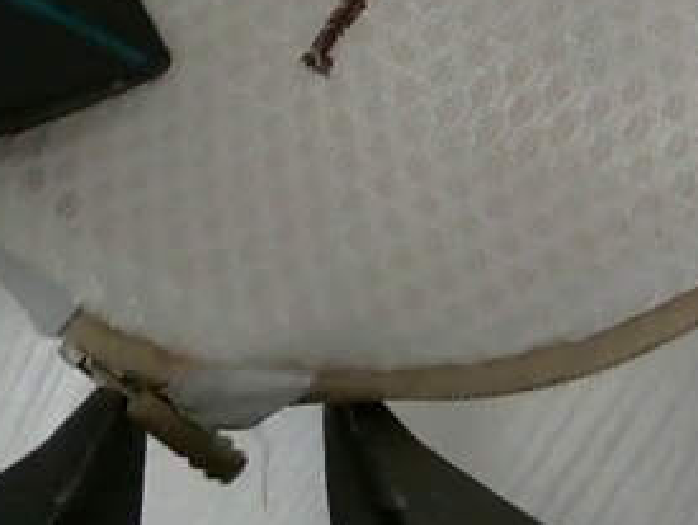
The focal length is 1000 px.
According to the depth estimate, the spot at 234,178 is 12.6 cm from the camera.
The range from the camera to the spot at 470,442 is 20.2 cm.
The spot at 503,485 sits 20.2 cm from the camera.
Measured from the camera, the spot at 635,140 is 12.9 cm away.
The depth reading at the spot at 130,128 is 12.5 cm.
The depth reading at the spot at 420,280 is 12.6 cm.
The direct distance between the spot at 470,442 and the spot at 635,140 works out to 9.0 cm.
